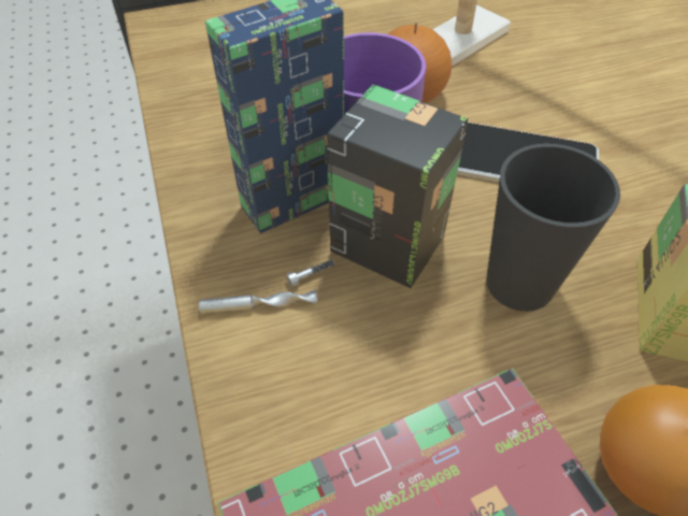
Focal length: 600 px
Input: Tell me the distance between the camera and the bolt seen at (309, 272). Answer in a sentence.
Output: From the viewpoint of this photo, the bolt seen at (309, 272) is 47.3 cm away.
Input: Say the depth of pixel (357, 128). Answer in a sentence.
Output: From the lens, pixel (357, 128) is about 40.1 cm away.
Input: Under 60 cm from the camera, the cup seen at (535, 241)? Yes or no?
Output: yes
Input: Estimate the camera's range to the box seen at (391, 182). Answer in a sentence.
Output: The camera sees the box seen at (391, 182) at a depth of 39.8 cm.
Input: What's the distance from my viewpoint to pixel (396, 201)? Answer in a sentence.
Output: The distance from the camera to pixel (396, 201) is 40.9 cm.
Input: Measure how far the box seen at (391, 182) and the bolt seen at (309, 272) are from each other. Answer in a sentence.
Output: The segment joining the box seen at (391, 182) and the bolt seen at (309, 272) has a length of 11.4 cm.
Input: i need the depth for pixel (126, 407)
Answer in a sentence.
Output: In camera coordinates, pixel (126, 407) has a depth of 118.0 cm.
